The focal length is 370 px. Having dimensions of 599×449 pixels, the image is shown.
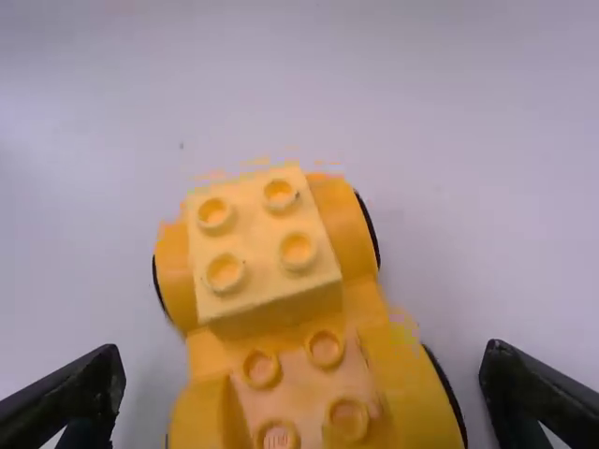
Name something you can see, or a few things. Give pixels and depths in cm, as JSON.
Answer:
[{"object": "yellow car", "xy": [351, 291], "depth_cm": 9.3}, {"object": "paler studded block", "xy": [257, 243], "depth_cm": 8.4}]

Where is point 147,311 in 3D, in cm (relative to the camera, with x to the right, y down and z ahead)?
(-5.1, 2.8, 12.3)

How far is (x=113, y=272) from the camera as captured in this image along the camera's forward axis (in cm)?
13.3

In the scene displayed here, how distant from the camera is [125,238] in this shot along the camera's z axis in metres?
0.141

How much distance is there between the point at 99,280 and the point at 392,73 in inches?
6.13

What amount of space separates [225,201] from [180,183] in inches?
2.90

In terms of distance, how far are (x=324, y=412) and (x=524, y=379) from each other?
43 mm

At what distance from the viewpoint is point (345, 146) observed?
15.3 cm

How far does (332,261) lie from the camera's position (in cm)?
8.0

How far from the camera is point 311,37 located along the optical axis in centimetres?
20.2

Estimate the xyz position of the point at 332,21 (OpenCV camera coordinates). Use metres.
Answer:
(0.018, -0.119, 0.208)

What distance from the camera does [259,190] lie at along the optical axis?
9.1cm

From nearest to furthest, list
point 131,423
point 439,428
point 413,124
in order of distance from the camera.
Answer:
point 439,428
point 131,423
point 413,124

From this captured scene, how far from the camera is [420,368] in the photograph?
7.4 cm

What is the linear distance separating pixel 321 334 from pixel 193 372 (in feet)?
0.106

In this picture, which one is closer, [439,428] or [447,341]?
[439,428]

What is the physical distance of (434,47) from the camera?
183 mm

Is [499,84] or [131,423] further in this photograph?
[499,84]
